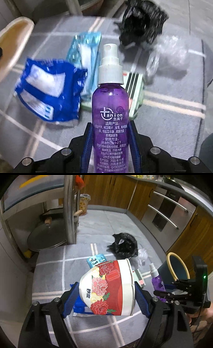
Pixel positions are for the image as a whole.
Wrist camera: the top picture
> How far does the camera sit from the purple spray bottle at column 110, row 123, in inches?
4 inches
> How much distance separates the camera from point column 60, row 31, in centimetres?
33 centimetres
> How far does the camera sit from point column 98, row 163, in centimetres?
10 centimetres
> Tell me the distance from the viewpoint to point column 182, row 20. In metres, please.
0.62 metres
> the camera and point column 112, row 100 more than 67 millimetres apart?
Yes
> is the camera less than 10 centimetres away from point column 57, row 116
No
